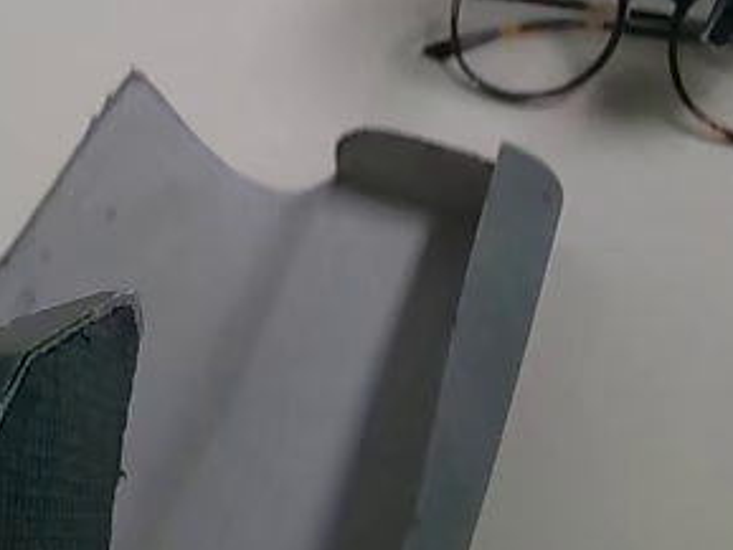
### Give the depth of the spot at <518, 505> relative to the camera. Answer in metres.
I'd say 0.211 metres.

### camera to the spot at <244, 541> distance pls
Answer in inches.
Roughly 8.3 inches from the viewpoint.

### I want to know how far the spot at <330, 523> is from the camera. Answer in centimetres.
It's about 21.2 centimetres away.

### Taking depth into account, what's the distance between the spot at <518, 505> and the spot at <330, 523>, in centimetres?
Approximately 3.9 centimetres.

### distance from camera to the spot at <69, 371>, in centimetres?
It's 8.3 centimetres away.

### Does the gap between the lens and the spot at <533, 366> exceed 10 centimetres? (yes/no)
Yes

